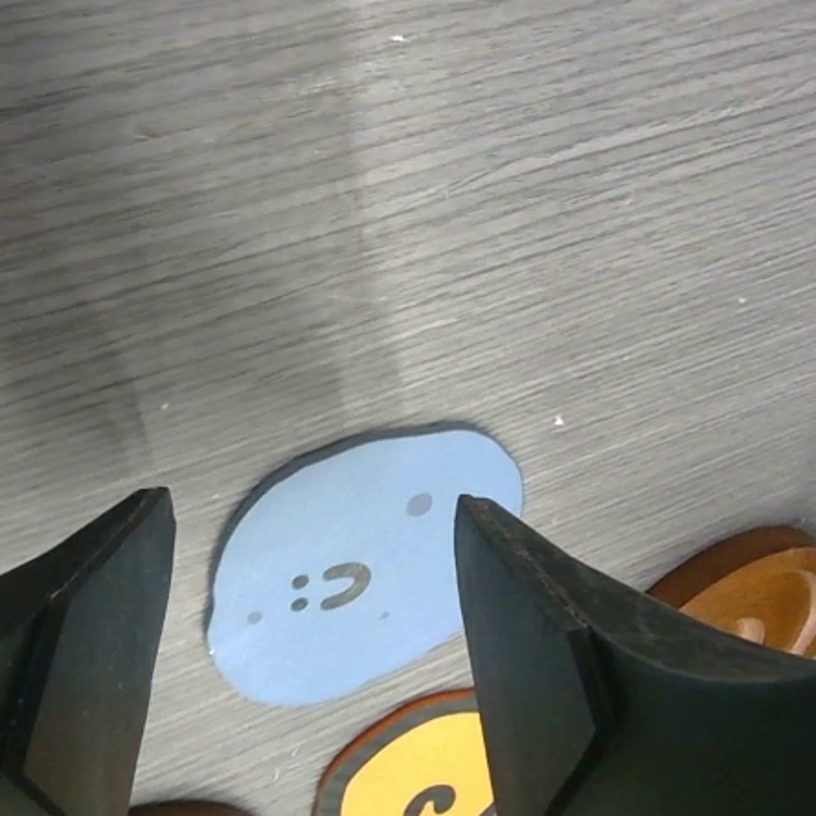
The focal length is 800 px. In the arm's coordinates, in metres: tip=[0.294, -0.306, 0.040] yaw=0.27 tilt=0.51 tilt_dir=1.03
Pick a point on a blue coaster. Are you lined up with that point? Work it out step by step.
Blue coaster: at (364, 563)
Where the gripper would land: (268, 445)
Gap right in the picture ≈ 0.024 m
Gap up in the picture ≈ -0.040 m
Picture right, in the arm's axes = (cos(yaw), sin(yaw)) = (cos(0.27), sin(0.27)) = (0.964, 0.267)
Picture up, in the arm's axes = (-sin(yaw), cos(yaw)) = (-0.267, 0.964)
Move = gap right × picture right + gap up × picture up = 0.024 × (0.964, 0.267) + (-0.040) × (-0.267, 0.964) = (0.034, -0.032) m
Goal = tip + move = (0.294, -0.306) + (0.034, -0.032) = (0.328, -0.338) m
Length of the move = √(0.034² + (-0.032)²) = 0.047 m
Lined up (within 0.02 m)? 0.047 ≥ 0.02, so no
